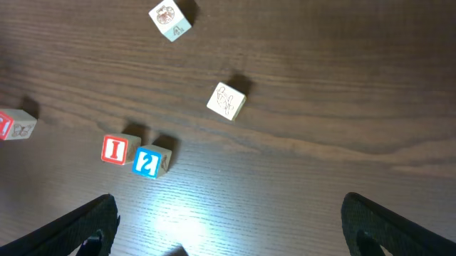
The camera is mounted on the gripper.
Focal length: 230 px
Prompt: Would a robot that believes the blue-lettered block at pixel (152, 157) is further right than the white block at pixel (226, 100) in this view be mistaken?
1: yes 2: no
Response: 1

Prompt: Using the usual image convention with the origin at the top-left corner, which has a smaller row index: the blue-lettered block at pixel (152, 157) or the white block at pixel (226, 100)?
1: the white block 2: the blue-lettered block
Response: 1

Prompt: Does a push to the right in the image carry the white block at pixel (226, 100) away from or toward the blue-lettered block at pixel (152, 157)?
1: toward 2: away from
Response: 2

